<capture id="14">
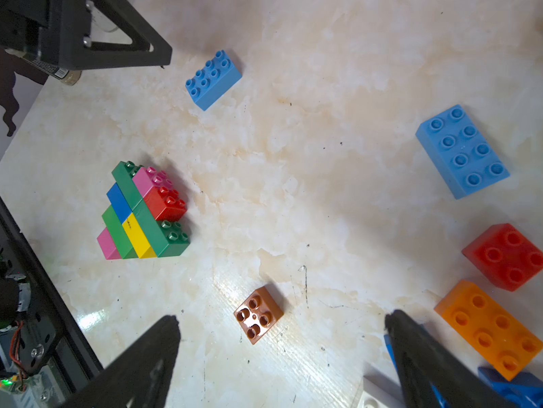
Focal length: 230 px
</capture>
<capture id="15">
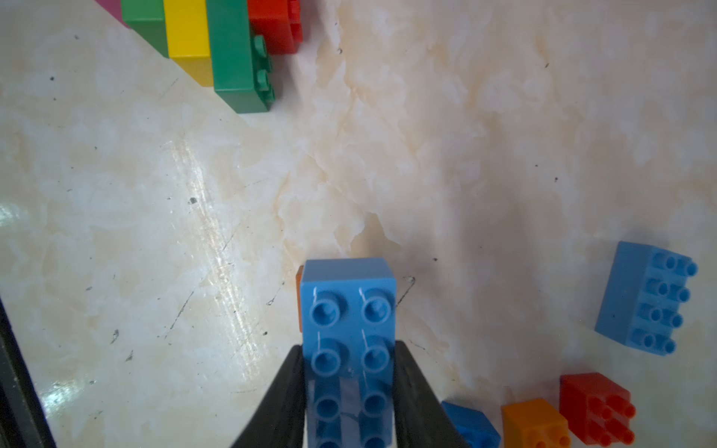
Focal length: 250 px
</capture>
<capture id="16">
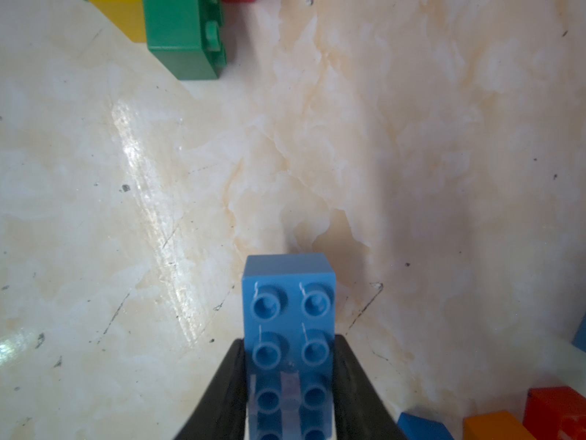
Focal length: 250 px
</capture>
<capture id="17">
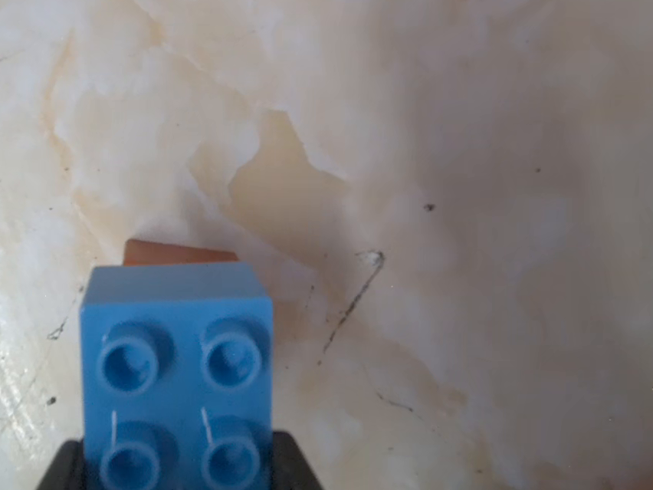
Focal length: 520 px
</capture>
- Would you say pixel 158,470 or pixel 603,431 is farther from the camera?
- pixel 603,431
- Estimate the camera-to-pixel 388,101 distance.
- 149 mm
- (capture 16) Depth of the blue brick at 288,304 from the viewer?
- 83 mm
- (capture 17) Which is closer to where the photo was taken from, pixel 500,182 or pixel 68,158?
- pixel 68,158
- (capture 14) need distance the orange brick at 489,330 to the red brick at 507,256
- 49 mm
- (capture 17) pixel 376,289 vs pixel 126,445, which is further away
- pixel 376,289
